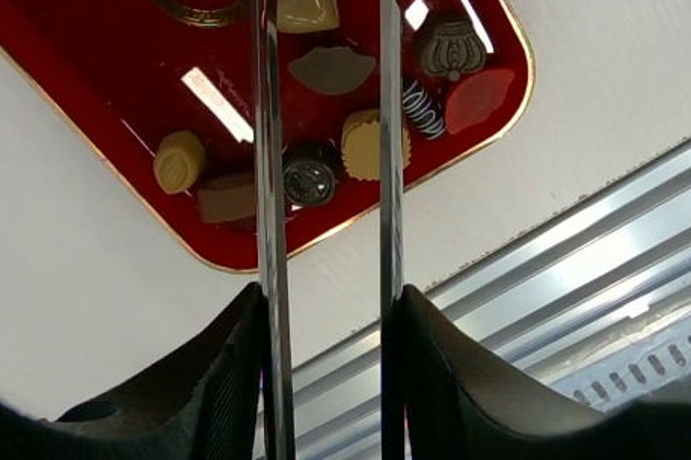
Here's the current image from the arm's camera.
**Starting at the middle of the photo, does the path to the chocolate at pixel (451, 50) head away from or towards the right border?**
towards

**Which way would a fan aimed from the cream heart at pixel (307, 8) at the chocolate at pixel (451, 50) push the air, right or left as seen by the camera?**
right

